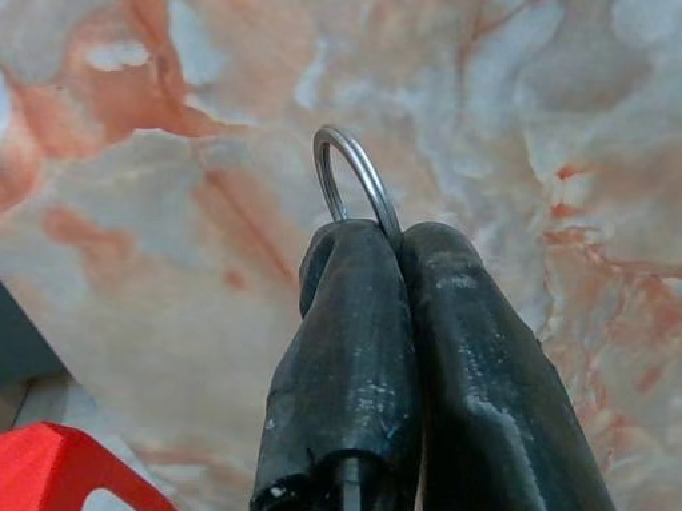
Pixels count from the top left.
farther from camera: the spot at (461,262) or the spot at (433,75)?
spot at (433,75)
Estimate the distance between the camera and the spot at (669,288). (in meters) Leave out the unit.
0.330
At what distance from the camera does the spot at (127,272) appear, in meters? Leave out the unit.
0.276
How far away does the spot at (182,74) sit from the point where this was shot, in meters? Leave out the unit.
0.238
